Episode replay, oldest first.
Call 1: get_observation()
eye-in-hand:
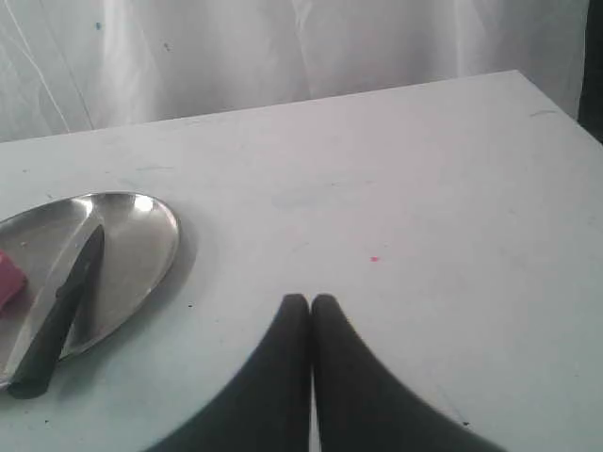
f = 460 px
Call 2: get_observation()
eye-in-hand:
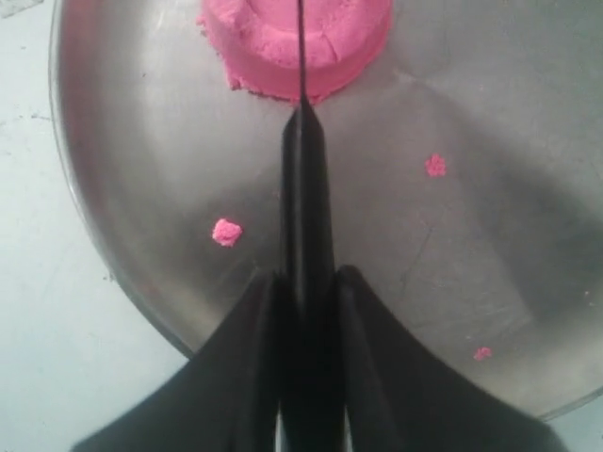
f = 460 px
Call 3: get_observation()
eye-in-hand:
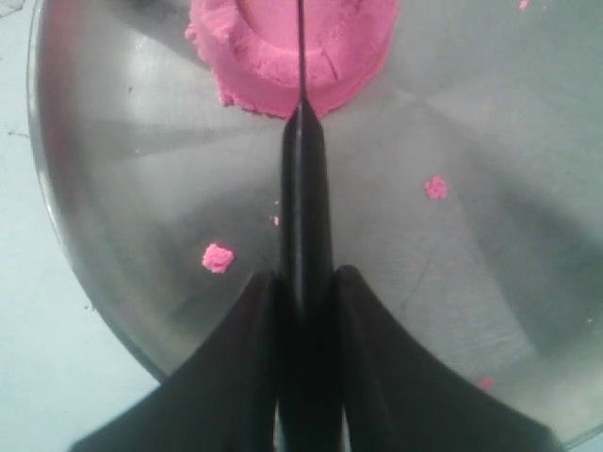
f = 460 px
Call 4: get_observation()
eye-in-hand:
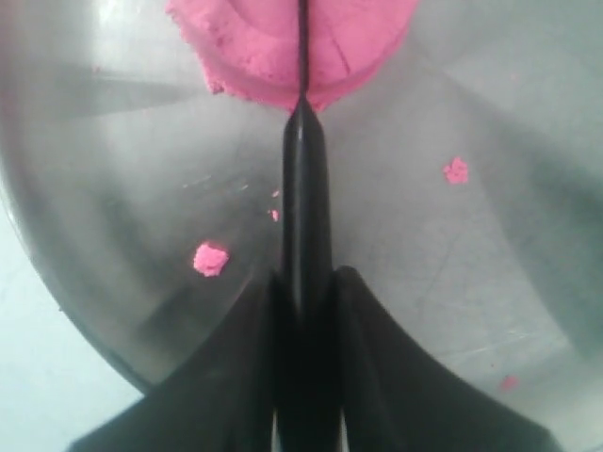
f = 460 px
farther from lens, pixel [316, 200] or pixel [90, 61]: pixel [90, 61]
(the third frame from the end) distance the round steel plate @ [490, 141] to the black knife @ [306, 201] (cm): 10.0
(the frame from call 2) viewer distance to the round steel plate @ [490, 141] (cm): 17.8
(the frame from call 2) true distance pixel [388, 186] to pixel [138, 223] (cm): 9.1
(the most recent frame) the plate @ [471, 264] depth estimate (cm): 15.3
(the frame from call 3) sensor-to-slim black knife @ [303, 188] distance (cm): 11.3
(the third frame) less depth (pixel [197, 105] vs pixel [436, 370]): pixel [436, 370]
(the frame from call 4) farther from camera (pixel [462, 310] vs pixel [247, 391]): pixel [462, 310]
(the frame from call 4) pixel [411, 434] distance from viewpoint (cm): 6.2
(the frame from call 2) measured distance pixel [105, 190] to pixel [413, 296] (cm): 11.5
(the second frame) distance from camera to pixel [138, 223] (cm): 15.9
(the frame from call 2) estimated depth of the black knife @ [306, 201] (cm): 11.1
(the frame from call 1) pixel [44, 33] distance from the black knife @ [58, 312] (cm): 57.8
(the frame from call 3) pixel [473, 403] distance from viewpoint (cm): 6.9
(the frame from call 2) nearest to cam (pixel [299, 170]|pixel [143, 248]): pixel [299, 170]
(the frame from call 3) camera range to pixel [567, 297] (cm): 17.3
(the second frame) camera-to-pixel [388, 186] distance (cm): 17.4
